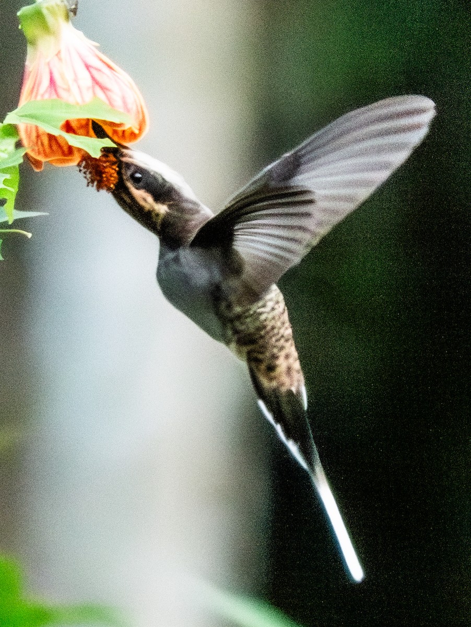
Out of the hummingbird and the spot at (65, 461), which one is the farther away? The more distant is the spot at (65, 461).
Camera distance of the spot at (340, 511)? Around 23.6 cm.
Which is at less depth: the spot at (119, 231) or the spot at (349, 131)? I'd say the spot at (349, 131).
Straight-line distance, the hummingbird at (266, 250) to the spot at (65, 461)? Around 10.5 cm, point to point.
